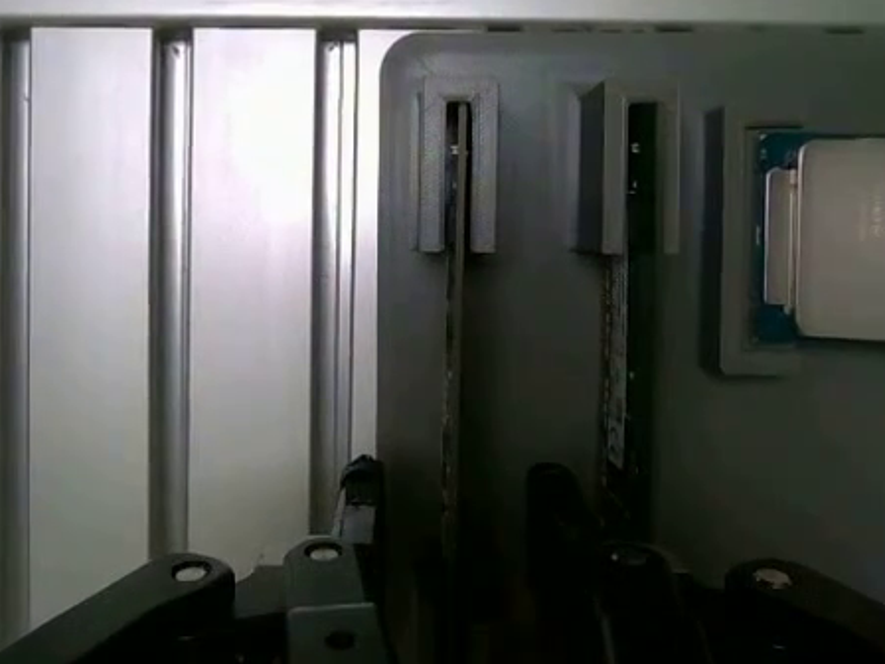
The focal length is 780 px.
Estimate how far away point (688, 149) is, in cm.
17.1
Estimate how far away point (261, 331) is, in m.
0.188
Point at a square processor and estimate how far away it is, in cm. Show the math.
Position in the image: (876, 230)
Opposite edges: (877, 341), (880, 140)
Apparent size = sqrt((880 - 877)**2 + (341 - 140)**2) = 201 px
Actual size ~ 4.2 cm
Depth = focal length * actual size / apparent size = 780 * 4.2 / 201 = 16.3 cm
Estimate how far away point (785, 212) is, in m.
0.161
